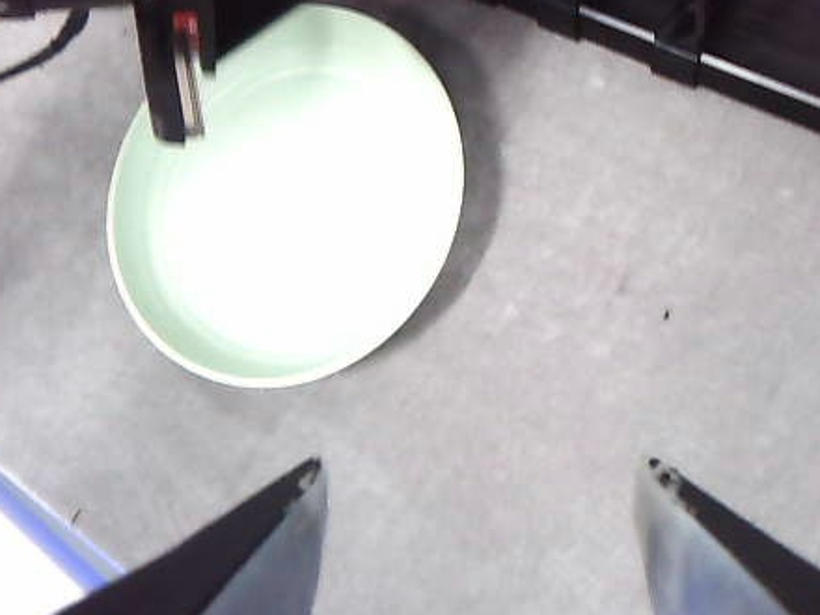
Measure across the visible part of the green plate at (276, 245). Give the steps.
Actual span ≈ 19.5 cm
Edges: (128, 310), (449, 107)
Span in the image = √((449 − 128)² + (310 − 107)²) = 380 px
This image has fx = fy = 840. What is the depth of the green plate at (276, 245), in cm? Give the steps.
Distance from the camera = focal length × actual span ÷ span in the image = 840 × 19.5 ÷ 380 = 43.1 cm
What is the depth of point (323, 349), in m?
0.435
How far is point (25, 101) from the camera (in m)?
0.513
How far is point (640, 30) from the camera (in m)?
0.394
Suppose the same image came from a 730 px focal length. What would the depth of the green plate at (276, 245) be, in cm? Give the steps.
Distance from the camera = focal length × actual span ÷ span in the image = 730 × 19.5 ÷ 380 = 37.5 cm
